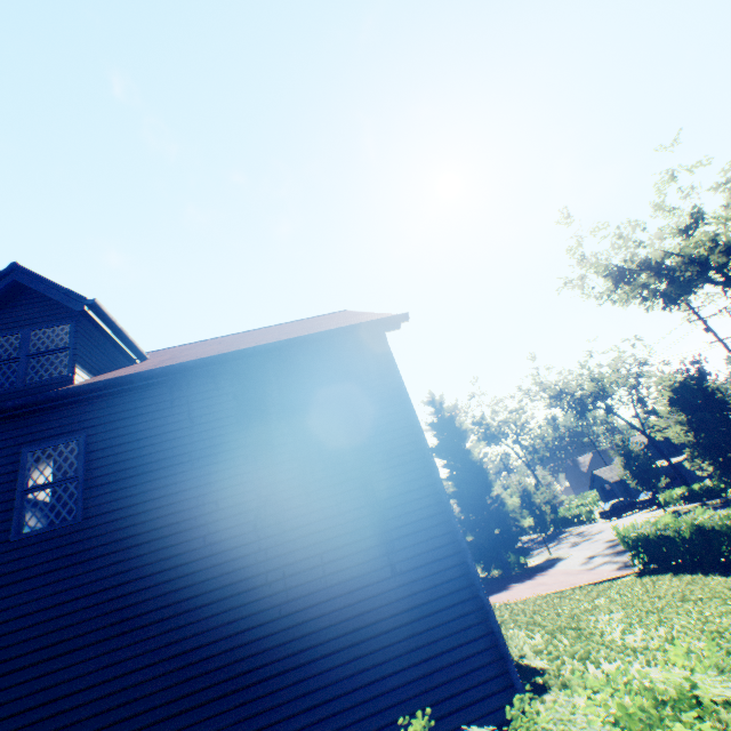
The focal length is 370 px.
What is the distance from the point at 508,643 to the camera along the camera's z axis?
22.0 feet

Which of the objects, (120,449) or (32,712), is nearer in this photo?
(32,712)

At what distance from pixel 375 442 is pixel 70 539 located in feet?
17.4

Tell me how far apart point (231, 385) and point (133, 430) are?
192 cm

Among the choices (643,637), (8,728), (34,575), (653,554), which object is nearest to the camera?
(8,728)

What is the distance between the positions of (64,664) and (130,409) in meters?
3.90

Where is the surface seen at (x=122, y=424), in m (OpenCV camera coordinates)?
(-4.61, 1.12, 6.95)

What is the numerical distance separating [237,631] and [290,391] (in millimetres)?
4010

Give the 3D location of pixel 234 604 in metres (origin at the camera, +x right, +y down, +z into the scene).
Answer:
(-2.03, 3.71, 5.66)

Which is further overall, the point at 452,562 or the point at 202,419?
the point at 202,419

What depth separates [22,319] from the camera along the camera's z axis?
26.9 ft

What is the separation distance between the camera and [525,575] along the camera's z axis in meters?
23.6

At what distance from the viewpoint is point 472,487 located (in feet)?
89.8

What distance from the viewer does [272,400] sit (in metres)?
7.35

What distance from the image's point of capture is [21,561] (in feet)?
19.0

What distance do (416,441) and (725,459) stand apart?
14651 millimetres

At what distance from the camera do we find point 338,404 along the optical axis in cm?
738

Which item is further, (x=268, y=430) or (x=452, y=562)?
(x=268, y=430)

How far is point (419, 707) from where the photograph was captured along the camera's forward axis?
17.0 feet

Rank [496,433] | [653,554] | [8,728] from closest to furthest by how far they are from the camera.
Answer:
[8,728], [653,554], [496,433]

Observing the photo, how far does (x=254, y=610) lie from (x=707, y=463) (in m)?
17.5

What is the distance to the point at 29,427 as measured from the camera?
682 cm

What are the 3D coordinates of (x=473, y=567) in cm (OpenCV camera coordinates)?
(176, 329, 597)
